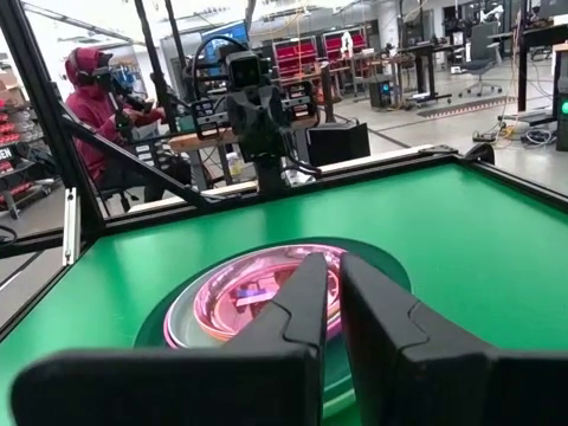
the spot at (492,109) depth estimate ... 195.3 inches
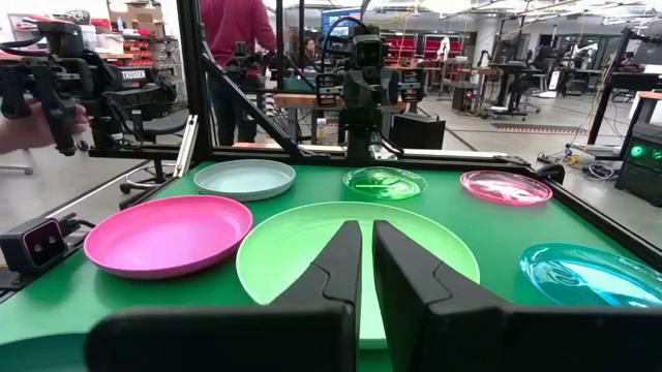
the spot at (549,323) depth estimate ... 1.3 inches
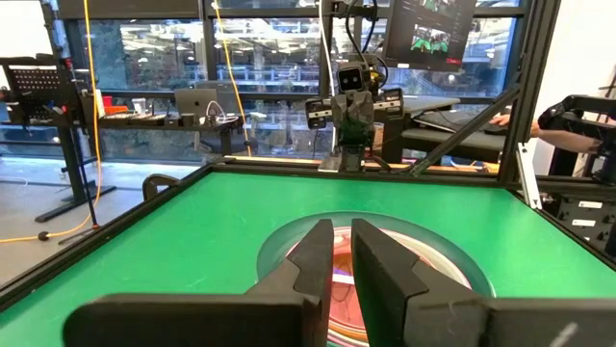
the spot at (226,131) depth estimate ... 87.8 inches
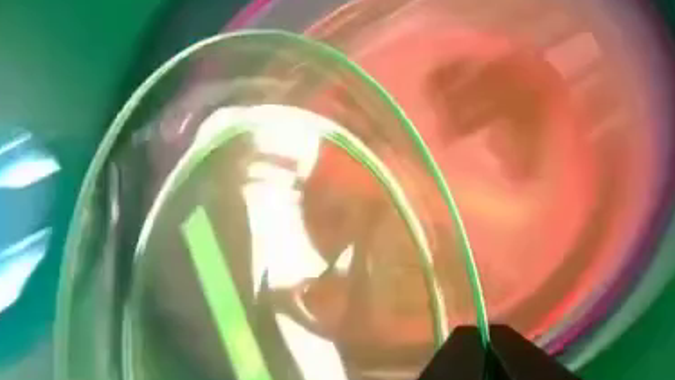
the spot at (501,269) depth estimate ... 7.6 inches
